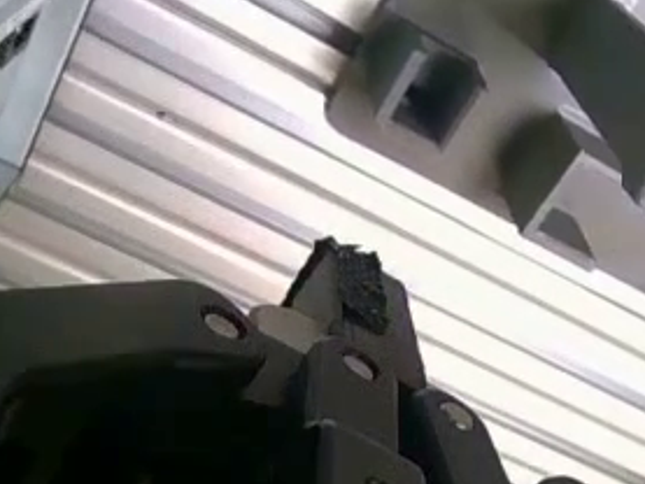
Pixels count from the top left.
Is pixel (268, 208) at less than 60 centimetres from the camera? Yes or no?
Yes.
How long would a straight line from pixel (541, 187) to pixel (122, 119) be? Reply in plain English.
The Euclidean distance from pixel (541, 187) to pixel (122, 119) measures 16.2 centimetres.
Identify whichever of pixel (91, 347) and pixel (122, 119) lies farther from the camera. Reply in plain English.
Between pixel (91, 347) and pixel (122, 119), the more distant from the lens is pixel (122, 119).
